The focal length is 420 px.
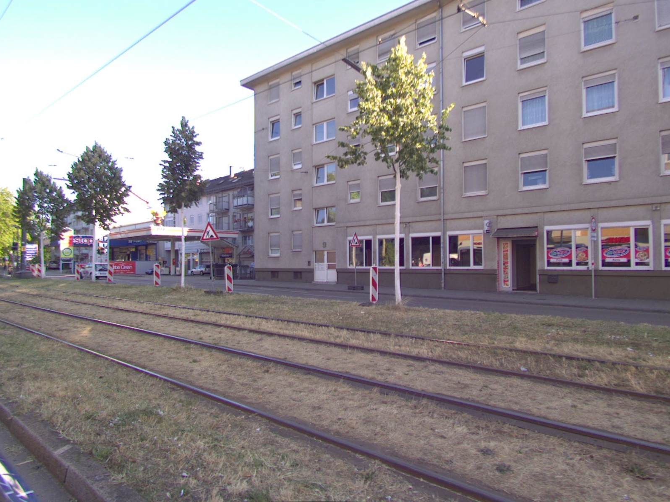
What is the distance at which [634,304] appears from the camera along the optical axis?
48.1 feet

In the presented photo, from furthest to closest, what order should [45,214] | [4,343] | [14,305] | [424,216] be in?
[45,214], [424,216], [14,305], [4,343]

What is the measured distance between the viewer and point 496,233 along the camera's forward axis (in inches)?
760

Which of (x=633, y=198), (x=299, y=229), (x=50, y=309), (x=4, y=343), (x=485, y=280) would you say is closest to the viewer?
(x=4, y=343)

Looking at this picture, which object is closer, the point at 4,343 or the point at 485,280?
the point at 4,343

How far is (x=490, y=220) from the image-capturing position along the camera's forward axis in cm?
1984

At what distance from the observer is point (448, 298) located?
59.2 ft

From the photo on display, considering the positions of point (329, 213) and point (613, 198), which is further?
point (329, 213)

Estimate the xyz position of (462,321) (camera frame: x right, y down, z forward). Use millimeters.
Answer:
(2768, 1493, 9209)

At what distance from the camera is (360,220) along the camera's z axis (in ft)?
80.9

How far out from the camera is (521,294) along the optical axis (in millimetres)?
18389

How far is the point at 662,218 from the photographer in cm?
1599

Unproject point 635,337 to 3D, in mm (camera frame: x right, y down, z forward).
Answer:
(5055, 1420, 7199)

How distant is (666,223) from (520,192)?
533 cm

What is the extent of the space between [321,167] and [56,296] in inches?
639

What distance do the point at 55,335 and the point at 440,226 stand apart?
1760 cm

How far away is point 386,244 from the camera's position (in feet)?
93.1

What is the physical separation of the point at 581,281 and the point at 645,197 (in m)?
3.85

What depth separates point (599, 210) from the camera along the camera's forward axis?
17.3 metres

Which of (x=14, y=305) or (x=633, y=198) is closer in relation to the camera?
(x=14, y=305)

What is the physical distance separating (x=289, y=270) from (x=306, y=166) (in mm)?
6863

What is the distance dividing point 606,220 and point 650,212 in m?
1.40

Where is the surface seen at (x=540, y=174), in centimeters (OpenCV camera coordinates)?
(1091, -396, 2252)
